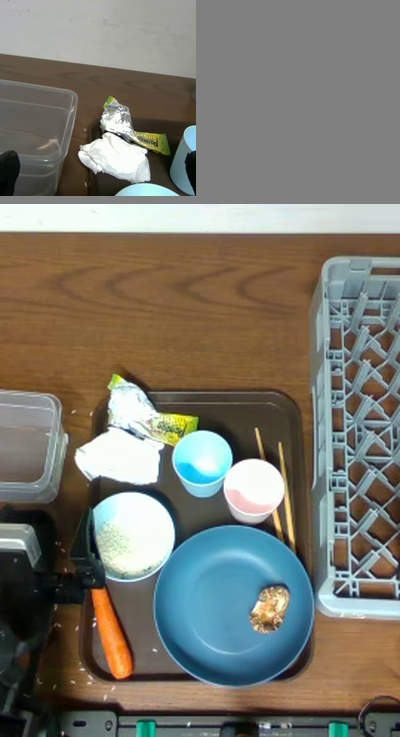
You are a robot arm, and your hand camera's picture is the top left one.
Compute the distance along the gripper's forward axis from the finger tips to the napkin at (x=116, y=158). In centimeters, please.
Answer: 13.6 centimeters
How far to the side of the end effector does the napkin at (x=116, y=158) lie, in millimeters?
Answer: right 20 millimeters
